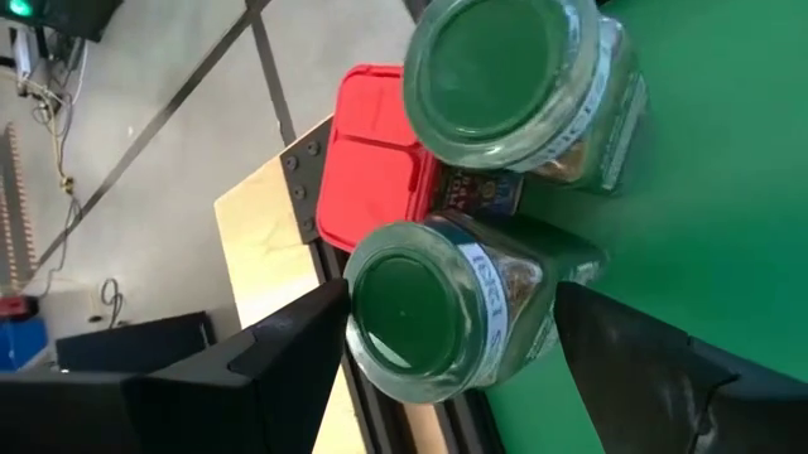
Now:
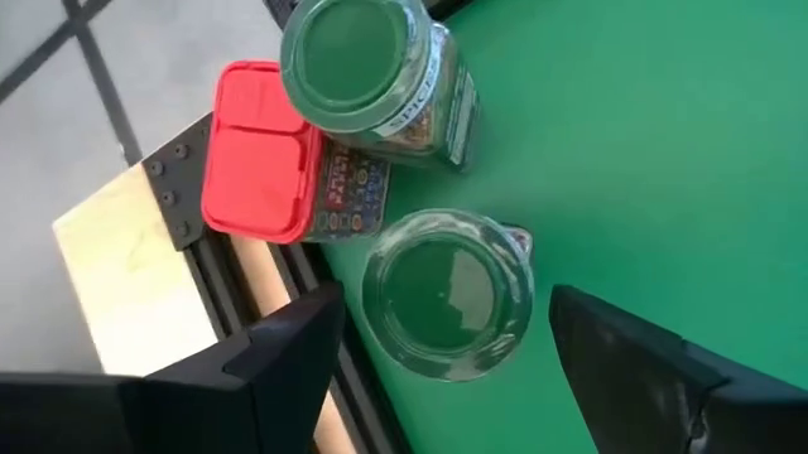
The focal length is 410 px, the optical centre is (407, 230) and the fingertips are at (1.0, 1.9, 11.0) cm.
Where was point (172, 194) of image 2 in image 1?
[302, 190]
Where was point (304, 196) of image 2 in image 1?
[413, 216]
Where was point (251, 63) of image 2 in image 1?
[372, 68]
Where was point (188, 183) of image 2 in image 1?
[316, 181]
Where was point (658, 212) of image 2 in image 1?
out of view
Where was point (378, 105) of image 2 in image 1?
[514, 136]
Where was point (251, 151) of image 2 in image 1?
[364, 165]
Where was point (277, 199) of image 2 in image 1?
[382, 219]
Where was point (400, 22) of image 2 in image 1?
[558, 24]
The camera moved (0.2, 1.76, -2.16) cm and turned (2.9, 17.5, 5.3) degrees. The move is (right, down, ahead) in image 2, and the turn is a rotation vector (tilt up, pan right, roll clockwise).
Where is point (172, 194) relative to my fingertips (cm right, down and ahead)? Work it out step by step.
Match in image 1: (302, 190)
Lens distortion: small
Without the rotation = (302, 190) rotated by (-2.9, -17.5, -5.3) degrees = (150, 224)
Parallax in y = 224 - 194 = 30 px
Pixels from centre = 224 - 230 = -6 px
Depth = (focal length × move down - pixels from centre × move ahead) / parallax = (410 × 1.76 - (-6) × (-2.16)) / 30 = (721.6 - 12.96) / 30 = 708.64 / 30 = 23.6 cm
Right of the camera ≈ -13.7 cm
Down from the camera ≈ -2.1 cm
From the fingertips = (right, down, depth) - fingertips = (-13.7, -2.1, 23.6) - (1.0, 1.9, 11.0) = (-14.7, -4.0, 12.6) cm
Would closing now pinch that exact spot? no
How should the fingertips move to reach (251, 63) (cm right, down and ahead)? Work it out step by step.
Match in image 1: (372, 68)
Lens distortion: small
Without the rotation = (372, 68) rotated by (-2.9, -17.5, -5.3) degrees = (225, 90)
Parallax in y = 90 - 63 = 27 px
Pixels from centre = 90 - 230 = -140 px
Depth = (focal length × move down - pixels from centre × move ahead) / parallax = (410 × 1.76 - (-140) × (-2.16)) / 27 = (721.6 - 302.4) / 27 = 419.2 / 27 = 15.5 cm
Right of the camera = (x - centre x) × depth / focal length = (251 - 407) × 15.5 / 410 = -5.9 cm
Down from the camera = (y - centre y) × depth / focal length = (63 - 230) × 15.5 / 410 = -6.3 cm
From the fingertips = (right, down, depth) - fingertips = (-5.9, -6.3, 15.5) - (1.0, 1.9, 11.0) = (-6.9, -8.2, 4.5) cm
Would closing now pinch that exact spot? no
